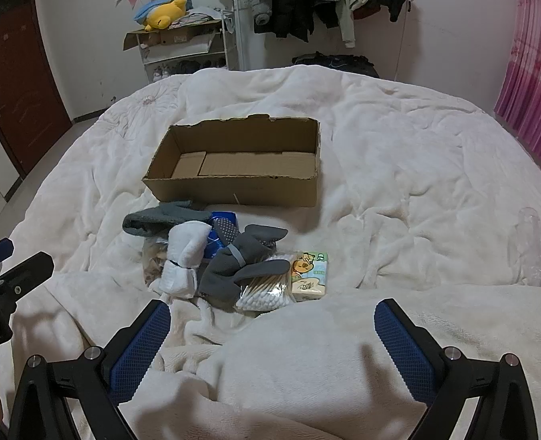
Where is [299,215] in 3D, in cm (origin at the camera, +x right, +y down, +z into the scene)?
(3.8, -0.6, 32.8)

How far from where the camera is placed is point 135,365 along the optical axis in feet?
0.214

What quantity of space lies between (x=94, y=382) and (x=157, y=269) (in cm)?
26.4

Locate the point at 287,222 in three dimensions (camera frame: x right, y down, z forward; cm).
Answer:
(2.3, 0.3, 32.4)

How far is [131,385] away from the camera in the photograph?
6.0 cm

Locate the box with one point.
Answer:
(236, 167)

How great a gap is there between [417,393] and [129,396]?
0.322 ft

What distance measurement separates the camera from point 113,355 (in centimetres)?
6.0

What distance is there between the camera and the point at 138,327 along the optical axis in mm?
75

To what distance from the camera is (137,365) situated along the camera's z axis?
0.217 ft

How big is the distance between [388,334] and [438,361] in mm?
32

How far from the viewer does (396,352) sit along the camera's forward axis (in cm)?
7.6

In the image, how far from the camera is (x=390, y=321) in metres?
0.084

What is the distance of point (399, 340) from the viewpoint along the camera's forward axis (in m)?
0.076
